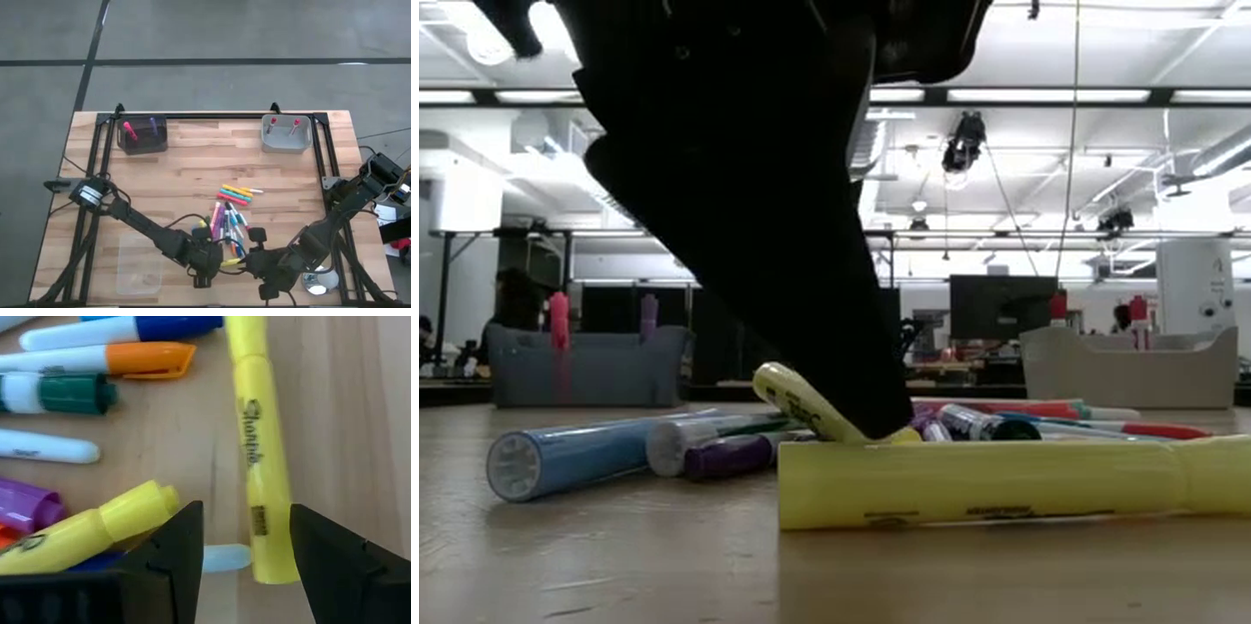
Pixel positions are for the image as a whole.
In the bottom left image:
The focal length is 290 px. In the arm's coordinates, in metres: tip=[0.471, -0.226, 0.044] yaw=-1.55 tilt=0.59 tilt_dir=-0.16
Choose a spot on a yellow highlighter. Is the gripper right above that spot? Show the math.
Yellow highlighter: at (257, 445)
Where the gripper would land: (248, 516)
Error right in the image ≈ 0.004 m
Error up in the image ≈ 0.028 m
Image right, in the arm's axes = (cos(yaw), sin(yaw)) = (cos(-1.55), sin(-1.55)) = (0.021, -1.000)
Image up, in the arm's axes = (-sin(yaw), cos(yaw)) = (1.000, 0.021)
Move = error right × image right + error up × image up = 0.004 × (0.021, -1.000) + 0.028 × (1.000, 0.021) = (0.028, -0.003) m
New position = tip + move = (0.471, -0.226) + (0.028, -0.003) = (0.499, -0.229) m
Length of the move = √(0.028² + (-0.003)²) = 0.028 m
Lined up (within 0.02 m)? 0.028 ≥ 0.02, so no
